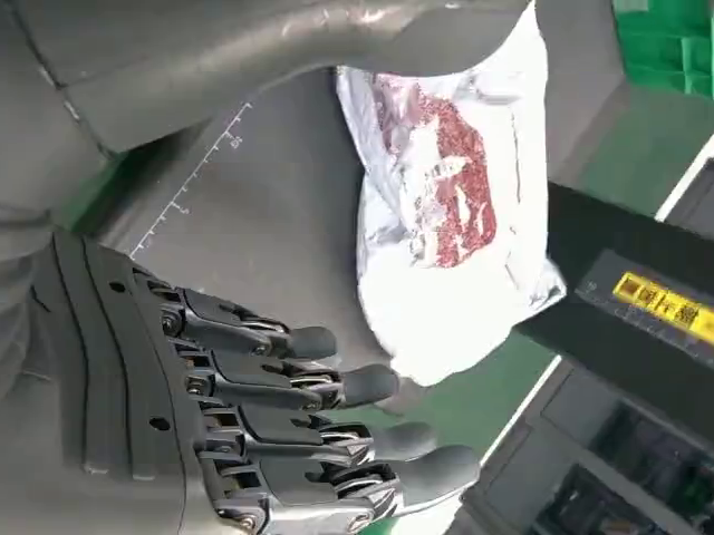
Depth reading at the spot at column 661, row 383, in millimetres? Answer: 369
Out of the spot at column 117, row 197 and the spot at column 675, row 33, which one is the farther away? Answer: spot at column 675, row 33
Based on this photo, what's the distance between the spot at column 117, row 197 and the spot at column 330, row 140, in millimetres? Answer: 136
